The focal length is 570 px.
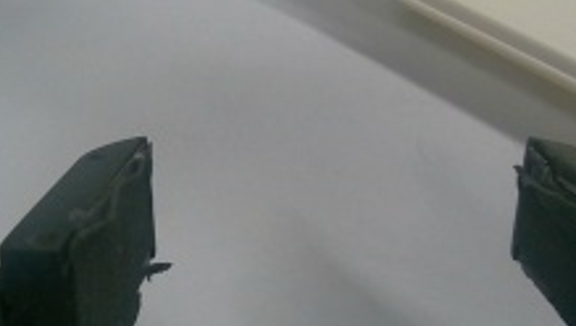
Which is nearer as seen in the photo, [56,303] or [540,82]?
[56,303]

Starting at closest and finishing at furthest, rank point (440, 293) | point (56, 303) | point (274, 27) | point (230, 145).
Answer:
point (56, 303)
point (440, 293)
point (230, 145)
point (274, 27)

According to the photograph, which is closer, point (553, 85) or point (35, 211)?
point (35, 211)

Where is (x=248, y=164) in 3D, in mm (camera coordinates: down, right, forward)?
(0, -11, 155)

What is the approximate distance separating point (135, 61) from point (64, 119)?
1.12 inches

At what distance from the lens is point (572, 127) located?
16.8 centimetres

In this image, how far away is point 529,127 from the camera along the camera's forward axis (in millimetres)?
167

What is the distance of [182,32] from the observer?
18.2cm

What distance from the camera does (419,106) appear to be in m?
0.170

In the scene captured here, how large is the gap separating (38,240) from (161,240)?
2.92 inches

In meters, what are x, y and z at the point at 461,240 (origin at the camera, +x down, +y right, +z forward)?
(0.019, 0.044, 0.145)

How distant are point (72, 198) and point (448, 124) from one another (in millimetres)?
118

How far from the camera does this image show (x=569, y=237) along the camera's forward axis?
79 mm

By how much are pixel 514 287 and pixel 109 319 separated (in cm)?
10.0

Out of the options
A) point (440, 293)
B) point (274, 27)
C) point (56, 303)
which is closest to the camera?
point (56, 303)

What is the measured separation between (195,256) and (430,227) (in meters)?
0.059

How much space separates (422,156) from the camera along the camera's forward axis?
15.9 centimetres

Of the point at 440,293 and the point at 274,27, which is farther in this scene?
the point at 274,27

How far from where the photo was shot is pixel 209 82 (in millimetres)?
171

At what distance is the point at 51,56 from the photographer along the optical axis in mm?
174

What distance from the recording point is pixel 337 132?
163 mm

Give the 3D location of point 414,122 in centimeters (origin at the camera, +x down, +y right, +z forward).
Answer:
(-1.2, 3.7, 16.7)

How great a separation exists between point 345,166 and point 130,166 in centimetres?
7.8
